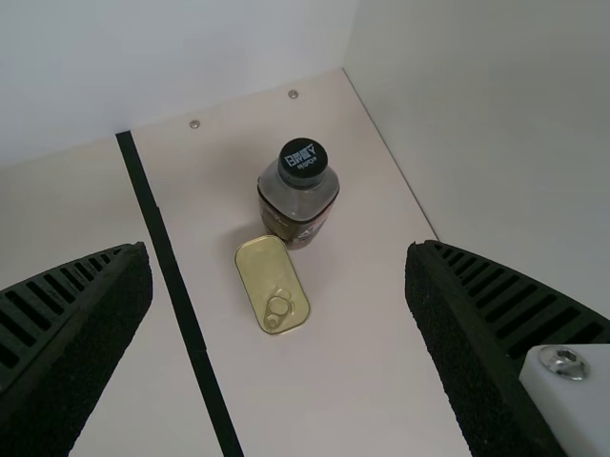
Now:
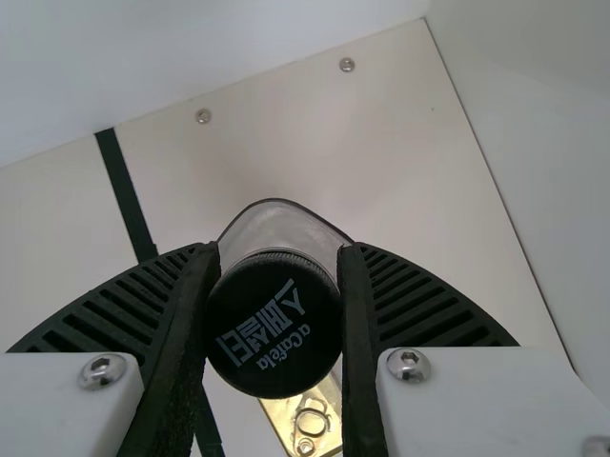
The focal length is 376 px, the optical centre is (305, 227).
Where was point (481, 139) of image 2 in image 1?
[384, 137]
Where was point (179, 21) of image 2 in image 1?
[190, 52]
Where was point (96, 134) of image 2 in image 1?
[117, 135]
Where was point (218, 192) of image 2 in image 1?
[206, 172]
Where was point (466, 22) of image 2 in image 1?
[364, 64]
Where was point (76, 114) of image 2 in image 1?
[109, 115]
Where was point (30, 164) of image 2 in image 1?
[65, 154]
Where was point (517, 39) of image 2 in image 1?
[390, 66]
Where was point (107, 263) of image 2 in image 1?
[120, 220]
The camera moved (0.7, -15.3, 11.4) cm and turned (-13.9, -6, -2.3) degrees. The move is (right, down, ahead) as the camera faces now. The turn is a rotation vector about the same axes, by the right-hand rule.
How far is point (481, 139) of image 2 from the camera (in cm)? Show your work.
Same point in image 1: (384, 137)
Lens distortion: small
Without the rotation = (384, 137) rotated by (13.9, 6, 2.3) degrees = (442, 32)
Disparity in y = 32 − 139 = -107 px
Pixels from centre = 32 − 227 = -195 px
Depth = (focal length × move down − pixels from centre × move ahead) ÷ disparity = (376 × (-15.3) − (-195) × 11.4) ÷ (-107) = (-5752.8 − (-2223)) ÷ (-107) = -3529.8 ÷ (-107) = 33.0 cm
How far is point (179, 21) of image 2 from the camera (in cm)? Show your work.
Same point in image 1: (190, 52)
Lens distortion: small
Without the rotation = (190, 52) rotated by (13.9, 6, 2.3) degrees = (227, -73)
Disparity in y = -73 − 21 = -94 px
Pixels from centre = -73 − 227 = -300 px
Depth = (focal length × move down − pixels from centre × move ahead) ÷ disparity = (376 × (-15.3) − (-300) × 11.4) ÷ (-94) = (-5752.8 − (-3420)) ÷ (-94) = -2332.8 ÷ (-94) = 24.8 cm
